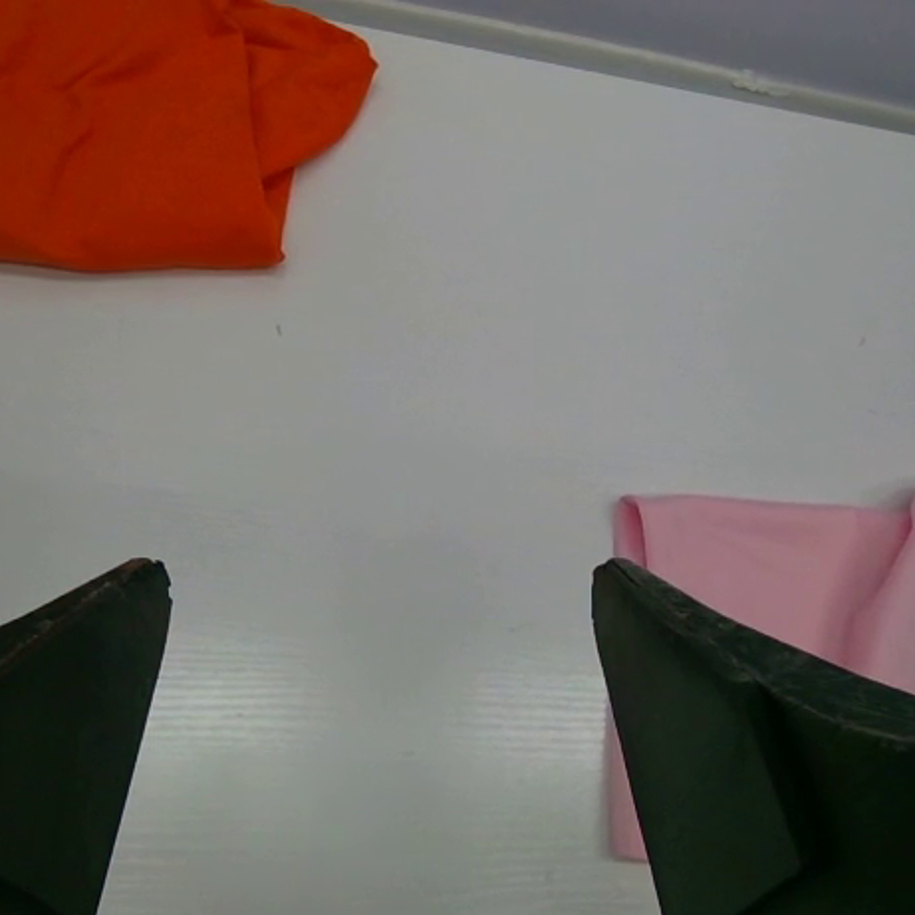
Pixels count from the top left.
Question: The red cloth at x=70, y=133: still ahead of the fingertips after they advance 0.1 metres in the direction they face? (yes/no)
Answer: yes

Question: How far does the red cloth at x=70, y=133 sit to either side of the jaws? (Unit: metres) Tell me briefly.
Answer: Probably 0.173 metres left.

